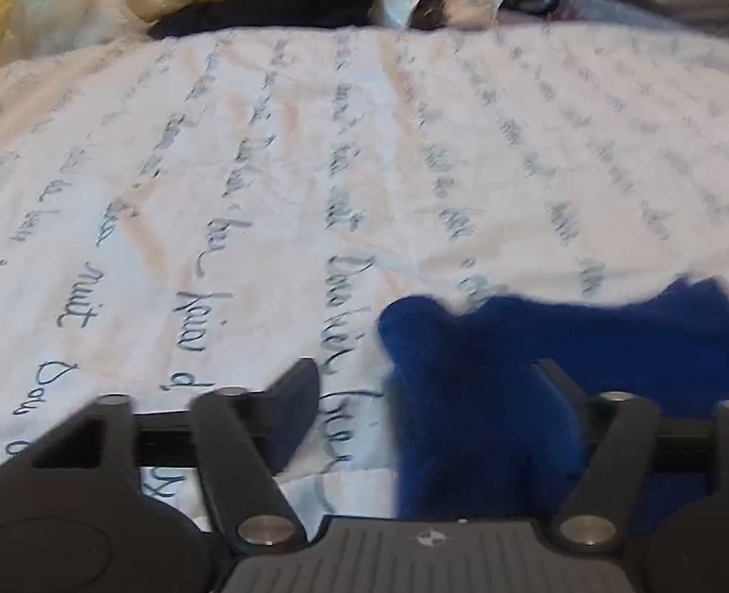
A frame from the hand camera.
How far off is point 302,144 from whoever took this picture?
38.0 centimetres or so.
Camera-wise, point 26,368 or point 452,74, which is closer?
That's point 26,368.
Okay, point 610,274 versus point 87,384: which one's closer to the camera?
Point 87,384 is closer to the camera.
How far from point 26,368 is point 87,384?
3.6 centimetres
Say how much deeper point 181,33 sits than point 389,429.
Roughly 40.0 centimetres.
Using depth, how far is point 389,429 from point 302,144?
About 24.3 centimetres, straight-line.
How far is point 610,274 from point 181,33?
About 57.8 centimetres, straight-line.
